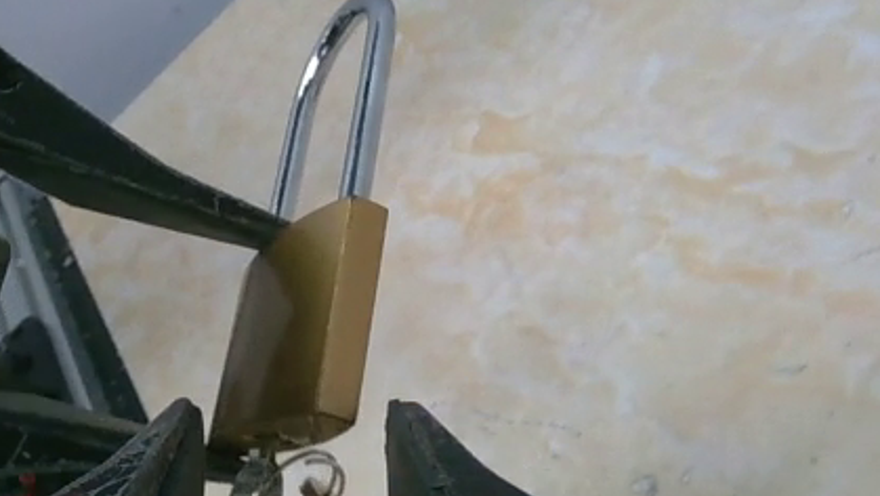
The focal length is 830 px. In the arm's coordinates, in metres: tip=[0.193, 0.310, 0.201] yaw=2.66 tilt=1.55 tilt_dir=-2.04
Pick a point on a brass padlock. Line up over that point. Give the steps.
Brass padlock: pixel (290, 385)
Where the gripper would land: (300, 419)
Offset right in the image ≈ -0.003 m
Offset up in the image ≈ 0.008 m
Image right, in the arm's axes = (cos(yaw), sin(yaw)) = (cos(2.66), sin(2.66)) = (-0.886, 0.463)
Image up, in the arm's axes = (-sin(yaw), cos(yaw)) = (-0.463, -0.886)
Move = offset right × image right + offset up × image up = -0.003 × (-0.886, 0.463) + 0.008 × (-0.463, -0.886) = (-0.001, -0.008) m
Target = tip + move = (0.193, 0.310) + (-0.001, -0.008) = (0.192, 0.302) m
Distance to move = √((-0.001)² + (-0.008)²) = 0.008 m
Lined up before the move (within 0.02 m)? 0.008 < 0.02, so yes
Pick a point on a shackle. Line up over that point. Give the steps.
Shackle: pixel (370, 5)
Where the gripper would land: (300, 419)
Offset right in the image ≈ 0.025 m
Offset up in the image ≈ 0.097 m
Image right, in the arm's axes = (cos(yaw), sin(yaw)) = (cos(2.66), sin(2.66)) = (-0.886, 0.463)
Image up, in the arm's axes = (-sin(yaw), cos(yaw)) = (-0.463, -0.886)
Move = offset right × image right + offset up × image up = 0.025 × (-0.886, 0.463) + 0.097 × (-0.463, -0.886) = (-0.067, -0.074) m
Target = tip + move = (0.193, 0.310) + (-0.067, -0.074) = (0.126, 0.236) m
Distance to move = √((-0.067)² + (-0.074)²) = 0.100 m
Lined up before the move (within 0.02 m)? 0.100 ≥ 0.02, so no
